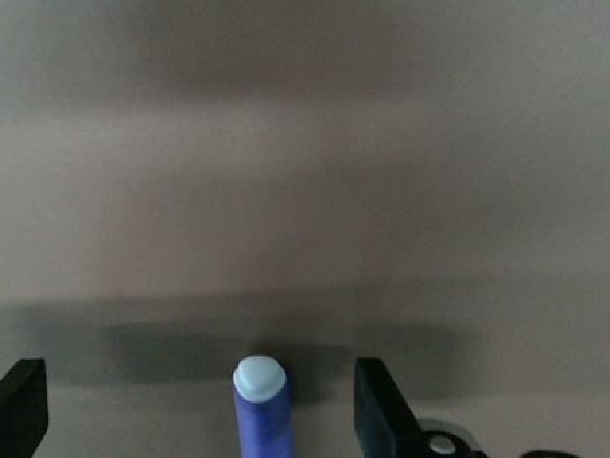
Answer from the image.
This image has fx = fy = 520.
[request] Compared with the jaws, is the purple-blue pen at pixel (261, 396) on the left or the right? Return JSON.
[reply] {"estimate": "right"}
